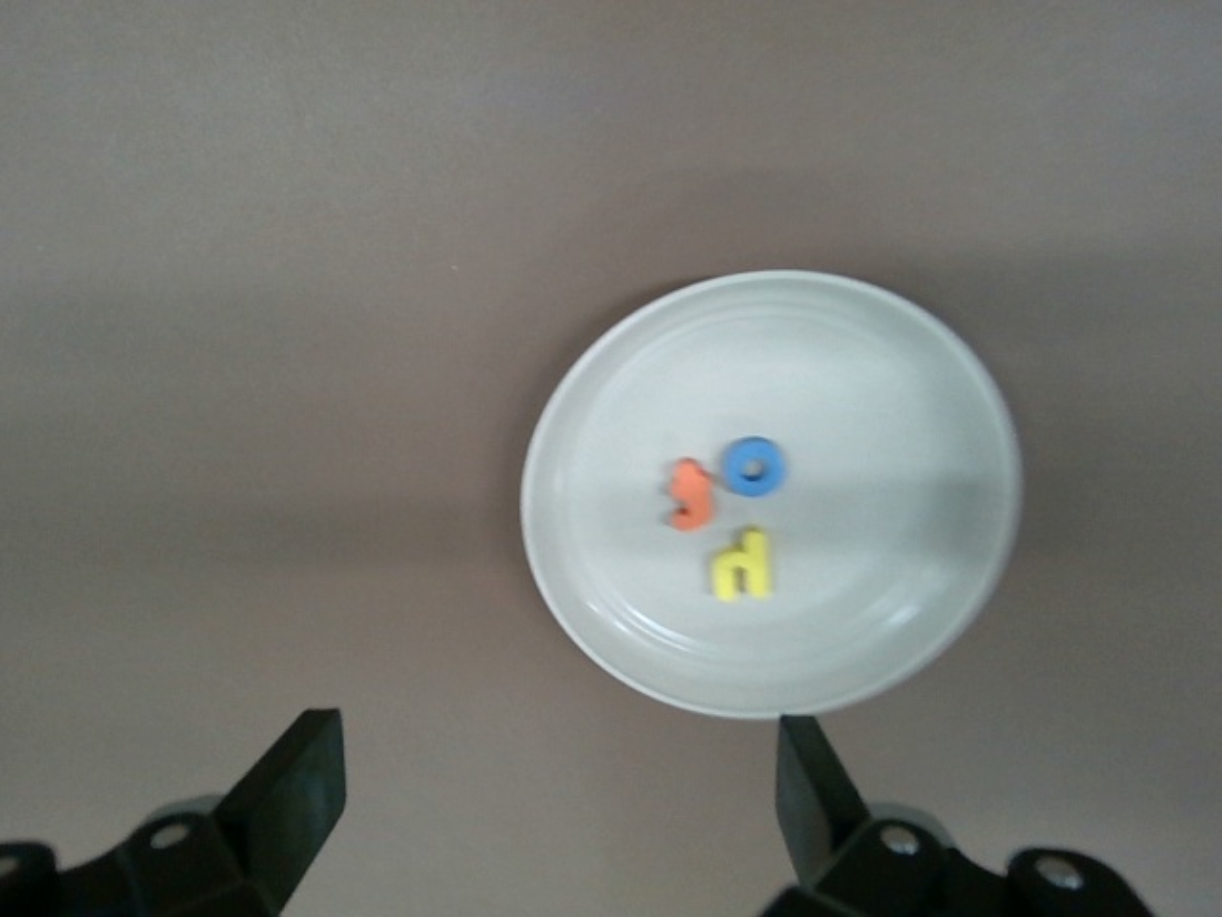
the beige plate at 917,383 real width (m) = 0.200
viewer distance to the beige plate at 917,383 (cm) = 29.0
